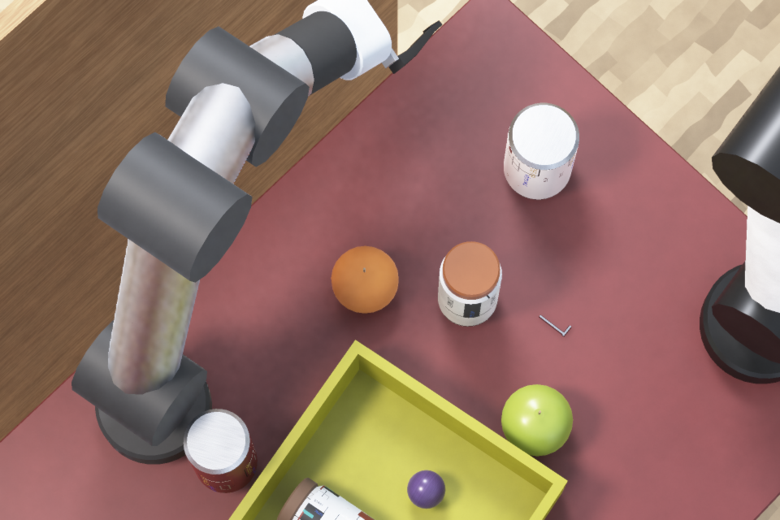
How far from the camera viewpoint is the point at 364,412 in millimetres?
2143

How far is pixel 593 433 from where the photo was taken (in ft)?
7.019

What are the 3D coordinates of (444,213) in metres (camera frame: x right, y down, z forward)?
(0.060, -0.051, 2.206)

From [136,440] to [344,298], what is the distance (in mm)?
261

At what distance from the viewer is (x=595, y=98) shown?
7.355ft

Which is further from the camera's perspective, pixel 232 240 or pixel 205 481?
pixel 205 481

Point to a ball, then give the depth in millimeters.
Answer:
[426,489], 2081 millimeters

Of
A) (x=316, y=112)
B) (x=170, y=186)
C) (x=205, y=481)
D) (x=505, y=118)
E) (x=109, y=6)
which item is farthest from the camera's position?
(x=316, y=112)

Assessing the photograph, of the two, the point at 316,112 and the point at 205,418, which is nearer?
the point at 205,418

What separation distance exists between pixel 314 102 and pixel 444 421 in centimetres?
69.6

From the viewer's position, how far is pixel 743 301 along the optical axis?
199.7cm

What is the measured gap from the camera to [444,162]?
2222mm

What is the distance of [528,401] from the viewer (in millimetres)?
2082

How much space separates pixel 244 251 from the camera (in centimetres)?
219.5

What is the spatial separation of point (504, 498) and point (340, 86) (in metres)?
0.789

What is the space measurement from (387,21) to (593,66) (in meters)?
0.435

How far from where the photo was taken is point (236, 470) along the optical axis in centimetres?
202.7

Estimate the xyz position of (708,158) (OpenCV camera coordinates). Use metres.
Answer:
(0.460, -0.147, 2.938)
